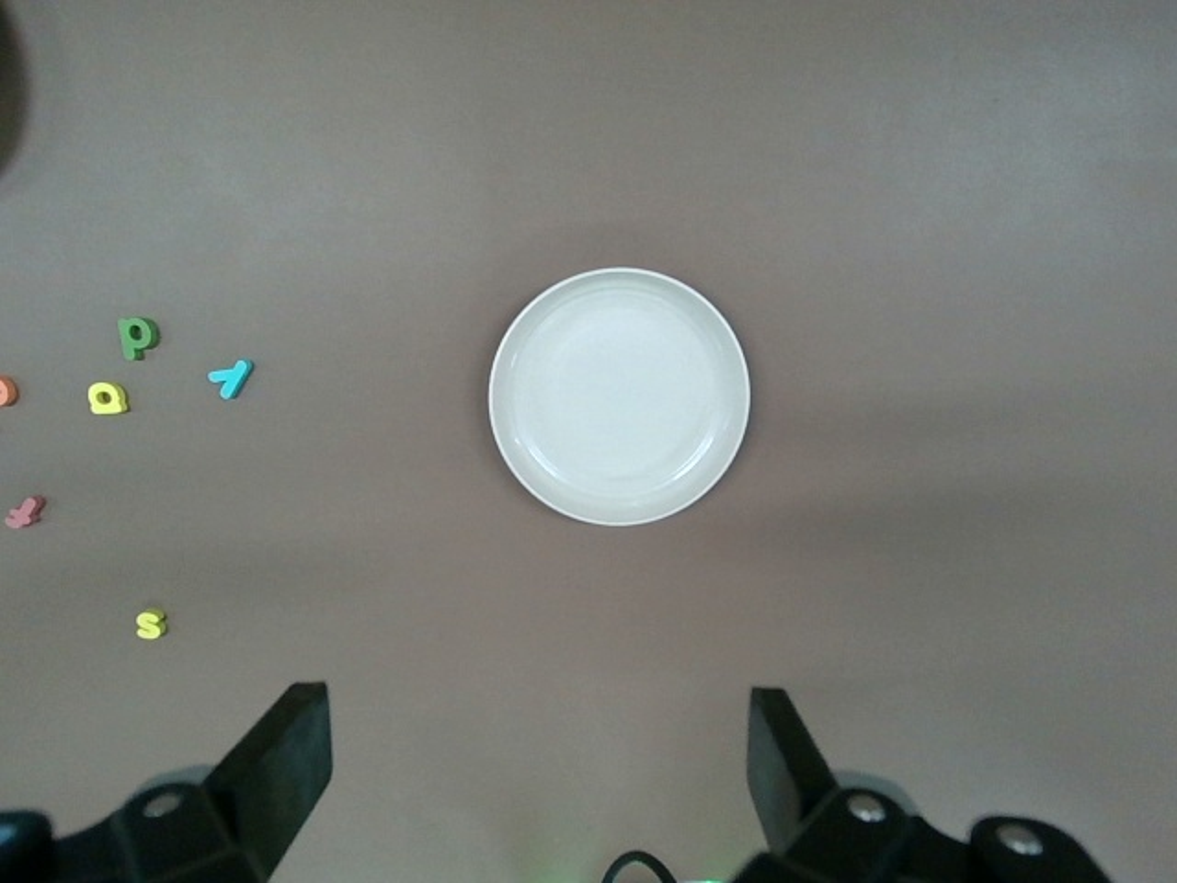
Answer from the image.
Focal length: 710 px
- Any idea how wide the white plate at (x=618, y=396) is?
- 19.9 cm
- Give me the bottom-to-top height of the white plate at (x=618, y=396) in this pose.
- Its top is 1.7 cm up.
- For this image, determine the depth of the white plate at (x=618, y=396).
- It's roughly 56.1 cm from the lens.
